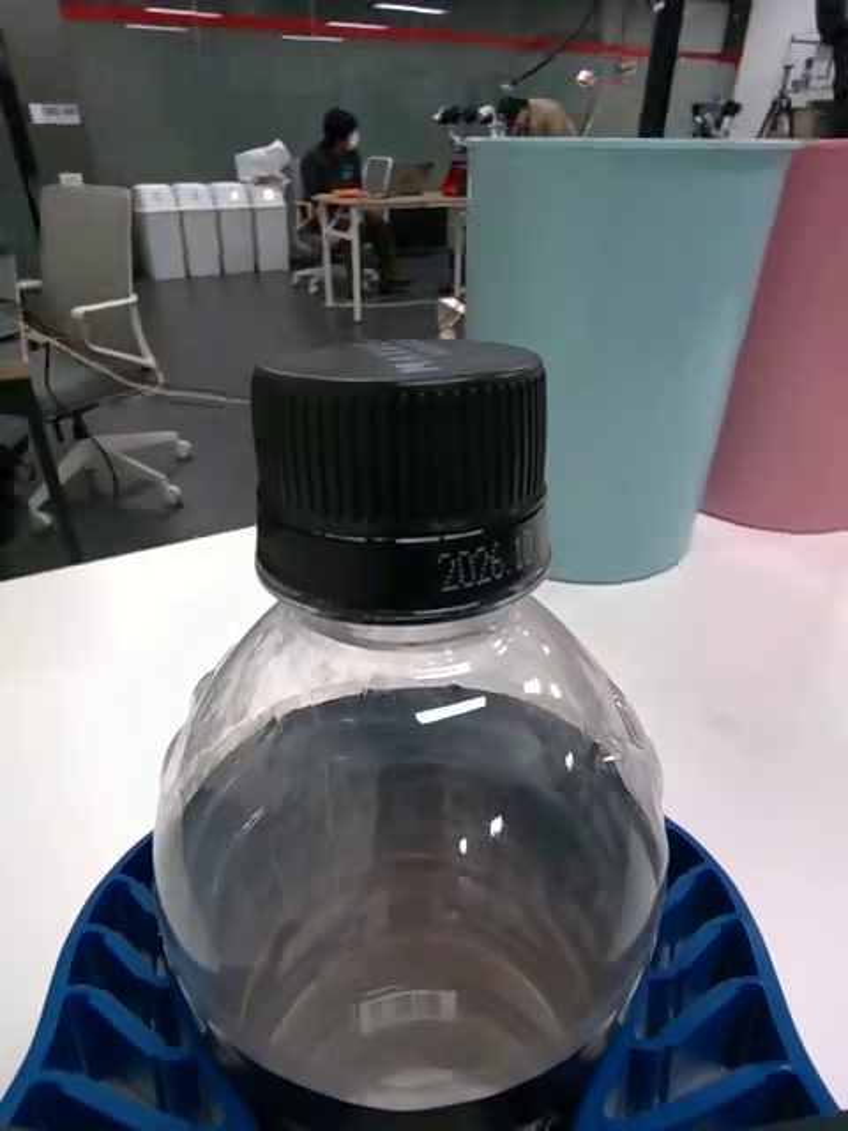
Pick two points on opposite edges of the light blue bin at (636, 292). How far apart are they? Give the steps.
Real size ≈ 22.1 cm
Edge pixels: (623, 581), (632, 141)
Size in pixels = √((632 − 623)² + (581 − 141)²) = 440 px
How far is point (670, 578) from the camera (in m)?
0.41
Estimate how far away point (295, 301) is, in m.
5.19
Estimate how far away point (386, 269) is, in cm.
499.0
